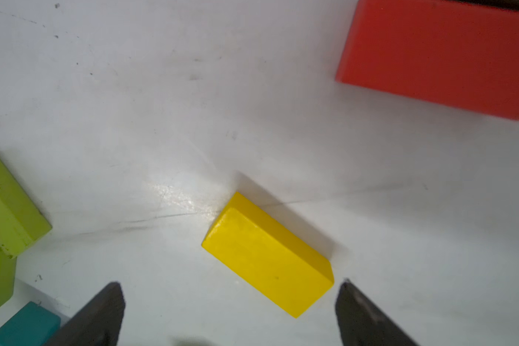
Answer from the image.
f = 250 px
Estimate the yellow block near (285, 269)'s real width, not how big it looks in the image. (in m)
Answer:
My estimate is 0.032 m.
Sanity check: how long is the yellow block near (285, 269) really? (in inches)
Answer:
Probably 2.4 in.
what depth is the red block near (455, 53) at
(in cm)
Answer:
Approximately 8.2 cm.
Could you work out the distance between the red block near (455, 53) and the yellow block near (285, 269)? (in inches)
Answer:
Around 4.1 in.
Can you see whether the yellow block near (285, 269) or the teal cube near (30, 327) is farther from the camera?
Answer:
The farther one is the teal cube.
